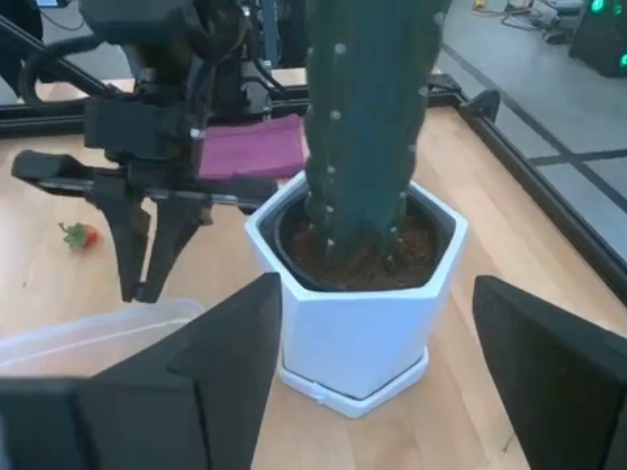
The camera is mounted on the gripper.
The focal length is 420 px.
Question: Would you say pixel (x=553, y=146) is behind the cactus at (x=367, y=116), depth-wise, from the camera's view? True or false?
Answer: True.

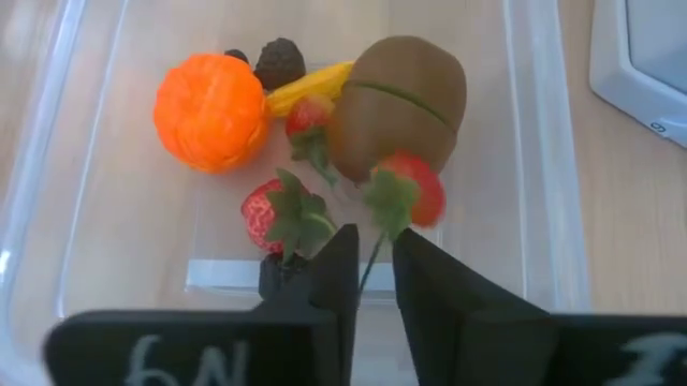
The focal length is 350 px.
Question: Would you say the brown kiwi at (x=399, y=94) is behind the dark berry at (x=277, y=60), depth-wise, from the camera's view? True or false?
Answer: False.

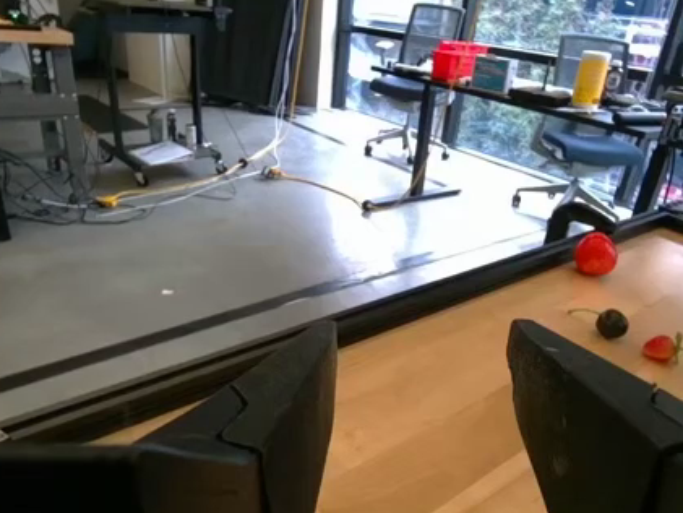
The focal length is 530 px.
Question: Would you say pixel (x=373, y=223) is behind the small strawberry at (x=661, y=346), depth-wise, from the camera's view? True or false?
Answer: True.

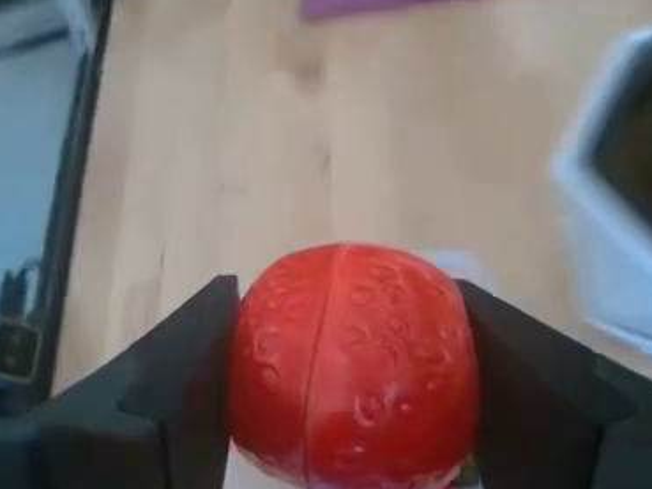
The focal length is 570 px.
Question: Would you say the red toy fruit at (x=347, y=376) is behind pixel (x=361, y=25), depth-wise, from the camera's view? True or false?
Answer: False.

